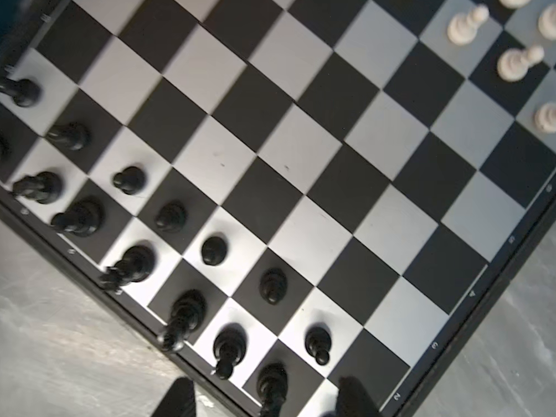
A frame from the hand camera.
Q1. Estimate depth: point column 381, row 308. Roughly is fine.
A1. 22 centimeters.

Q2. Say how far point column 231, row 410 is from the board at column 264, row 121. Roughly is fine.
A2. 16 centimeters.

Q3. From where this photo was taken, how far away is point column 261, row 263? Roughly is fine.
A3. 22 centimeters.

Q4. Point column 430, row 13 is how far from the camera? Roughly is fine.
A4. 22 centimeters.

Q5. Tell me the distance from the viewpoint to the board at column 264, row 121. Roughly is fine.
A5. 22 centimeters.

